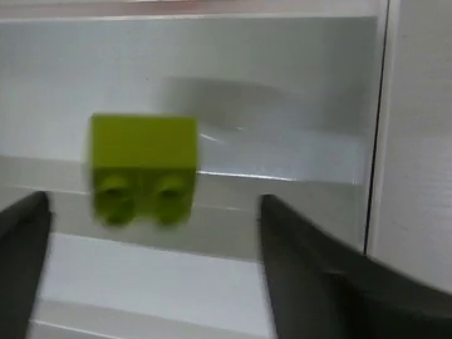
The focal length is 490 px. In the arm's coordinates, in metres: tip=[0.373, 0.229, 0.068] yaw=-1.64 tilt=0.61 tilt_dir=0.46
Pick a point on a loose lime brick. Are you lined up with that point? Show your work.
Loose lime brick: pixel (143, 165)
Spot straight below the gripper: (152, 205)
Gap right in the picture ≈ 0.001 m
Gap up in the picture ≈ 0.016 m
Picture right, in the arm's axes = (cos(yaw), sin(yaw)) = (cos(-1.64), sin(-1.64)) = (-0.069, -0.998)
Picture up, in the arm's axes = (-sin(yaw), cos(yaw)) = (0.998, -0.069)
Move = gap right * picture right + gap up * picture up = 0.001 * (-0.069, -0.998) + 0.016 * (0.998, -0.069) = (0.016, -0.002) m
Target = tip + move = (0.373, 0.229) + (0.016, -0.002) = (0.389, 0.227) m
Distance to move = sqrt(0.016^2 + (-0.002)^2) = 0.016 m
Lined up (within 0.02 m)? 0.016 < 0.02, so yes
